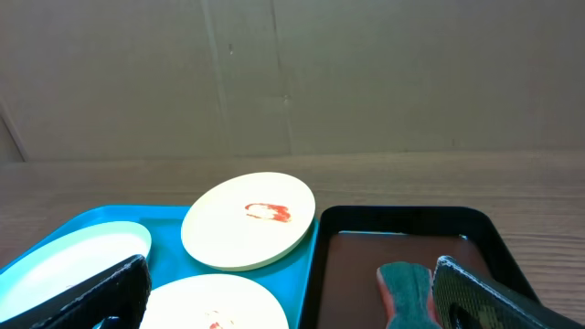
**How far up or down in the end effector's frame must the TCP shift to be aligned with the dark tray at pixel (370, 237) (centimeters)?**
17.0 centimeters down.

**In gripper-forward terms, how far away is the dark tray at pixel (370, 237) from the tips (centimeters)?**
Approx. 23.1 centimeters.

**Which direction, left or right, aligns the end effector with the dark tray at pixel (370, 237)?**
Right.

